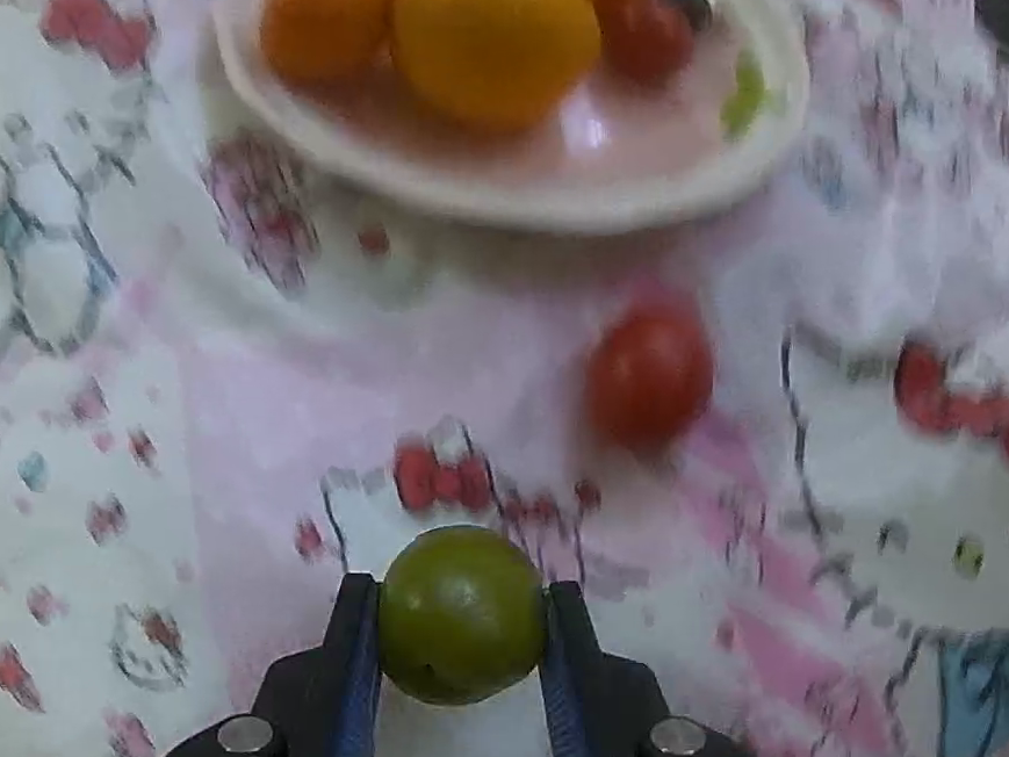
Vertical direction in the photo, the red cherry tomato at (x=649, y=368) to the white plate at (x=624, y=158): up.
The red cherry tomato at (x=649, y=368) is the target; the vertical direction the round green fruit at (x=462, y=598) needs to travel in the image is up.
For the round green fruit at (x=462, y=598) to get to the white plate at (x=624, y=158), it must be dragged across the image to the right.
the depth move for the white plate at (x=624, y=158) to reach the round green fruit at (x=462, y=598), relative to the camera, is closer
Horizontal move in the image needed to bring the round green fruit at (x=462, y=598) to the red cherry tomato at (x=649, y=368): right.
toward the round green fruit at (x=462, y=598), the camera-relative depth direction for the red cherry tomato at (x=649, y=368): closer
